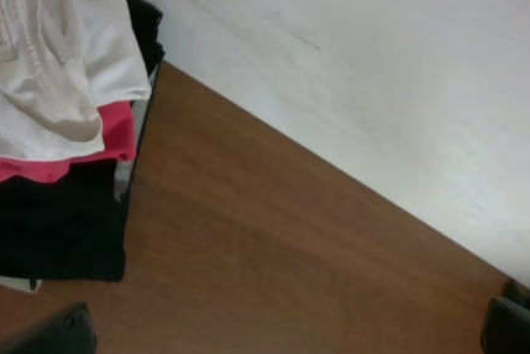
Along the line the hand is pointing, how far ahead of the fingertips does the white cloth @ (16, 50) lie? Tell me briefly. Around 0.225 m to go.
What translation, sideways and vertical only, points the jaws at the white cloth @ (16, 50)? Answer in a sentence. You'd go 0.197 m left and 0.030 m up.
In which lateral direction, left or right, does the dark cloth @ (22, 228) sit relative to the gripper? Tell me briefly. Left, as far as I can tell.
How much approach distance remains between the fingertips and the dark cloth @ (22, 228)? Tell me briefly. 0.214 m forward.
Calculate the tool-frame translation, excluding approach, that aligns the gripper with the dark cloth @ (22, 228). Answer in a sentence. The gripper should go 0.229 m left and 0.114 m down.
